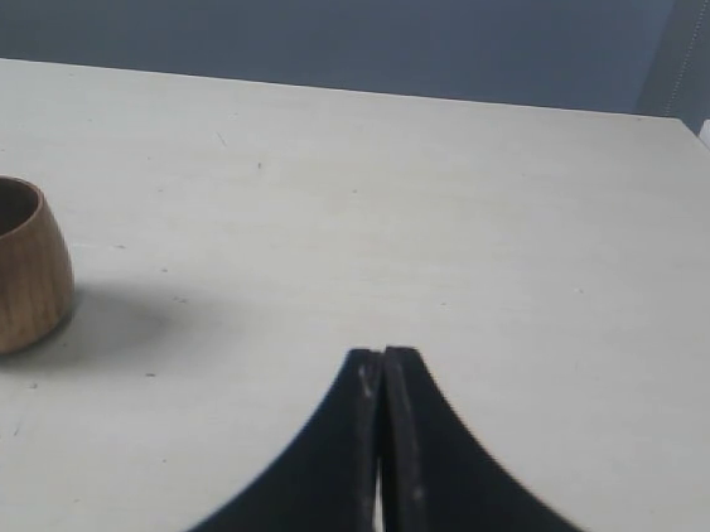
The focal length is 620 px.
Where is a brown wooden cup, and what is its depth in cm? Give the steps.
Position in the image: (29, 274)
Edge pixels: (30, 183), (30, 343)
Size in the image = 343 - 183 = 160 px
Physical size ≈ 8.3 cm
Distance from the camera = focal length · physical size / size in the image = 620 · 8.3 / 160 = 32.2 cm
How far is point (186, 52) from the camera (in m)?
0.890
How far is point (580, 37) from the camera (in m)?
0.908
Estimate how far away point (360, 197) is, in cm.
49.6
